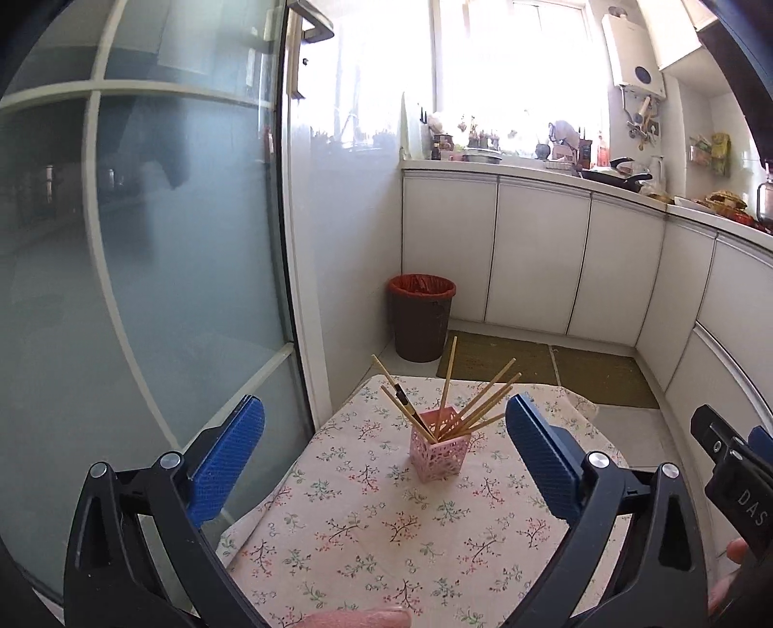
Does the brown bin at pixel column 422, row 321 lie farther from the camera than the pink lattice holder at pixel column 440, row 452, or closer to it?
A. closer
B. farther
B

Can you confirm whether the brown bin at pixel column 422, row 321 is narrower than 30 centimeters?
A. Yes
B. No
A

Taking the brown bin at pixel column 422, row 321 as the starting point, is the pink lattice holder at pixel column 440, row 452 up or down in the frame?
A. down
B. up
A

